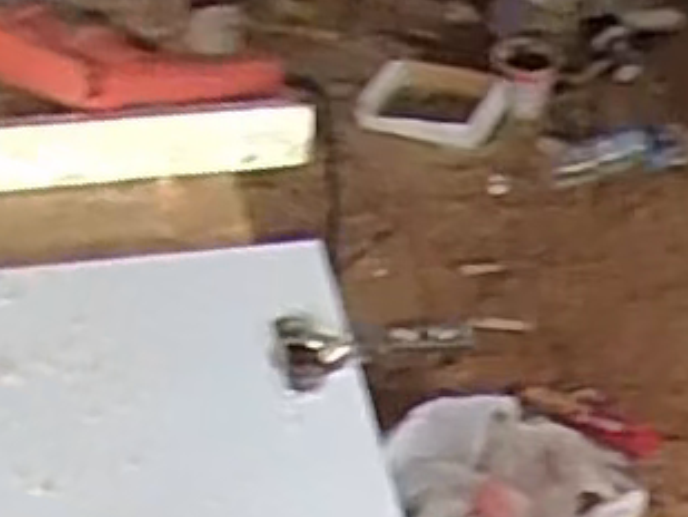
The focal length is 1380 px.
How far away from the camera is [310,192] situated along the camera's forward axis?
2248 mm

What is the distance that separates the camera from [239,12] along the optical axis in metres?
2.765

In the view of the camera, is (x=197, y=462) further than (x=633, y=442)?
No

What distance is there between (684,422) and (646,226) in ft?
1.538

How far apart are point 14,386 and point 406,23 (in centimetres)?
208.4

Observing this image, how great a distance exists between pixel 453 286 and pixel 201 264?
1.335 meters

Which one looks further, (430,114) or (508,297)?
(430,114)

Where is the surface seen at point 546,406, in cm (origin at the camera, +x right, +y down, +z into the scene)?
(28.4, 20.7, 192.8)

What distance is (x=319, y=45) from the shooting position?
8.839 feet

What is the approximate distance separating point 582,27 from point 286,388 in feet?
6.701

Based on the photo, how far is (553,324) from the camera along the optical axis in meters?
2.085

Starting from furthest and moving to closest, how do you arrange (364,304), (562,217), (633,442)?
(562,217) > (364,304) > (633,442)

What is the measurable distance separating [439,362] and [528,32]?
934 mm

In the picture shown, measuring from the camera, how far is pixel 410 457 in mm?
1846

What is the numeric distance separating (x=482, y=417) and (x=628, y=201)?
64.1 centimetres

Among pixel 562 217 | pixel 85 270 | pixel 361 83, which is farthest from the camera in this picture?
pixel 361 83

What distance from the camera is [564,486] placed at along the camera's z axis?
182.4 cm

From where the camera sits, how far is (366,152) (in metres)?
2.423

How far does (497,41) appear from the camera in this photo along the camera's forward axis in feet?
8.561

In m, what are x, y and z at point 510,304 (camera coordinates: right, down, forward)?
(0.259, 0.071, 2.135)

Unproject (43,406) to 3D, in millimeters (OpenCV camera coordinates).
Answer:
(-163, 80, 773)

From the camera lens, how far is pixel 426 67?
2608 mm

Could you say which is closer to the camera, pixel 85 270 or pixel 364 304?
pixel 85 270
